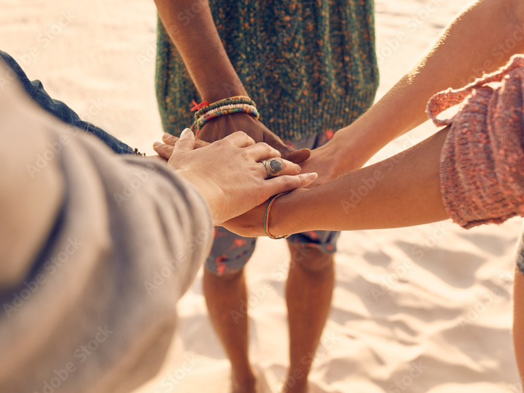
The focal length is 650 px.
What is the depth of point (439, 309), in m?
0.991
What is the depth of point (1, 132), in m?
0.335
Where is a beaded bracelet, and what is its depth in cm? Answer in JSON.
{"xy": [223, 110], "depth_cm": 71.9}
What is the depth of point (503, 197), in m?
0.458
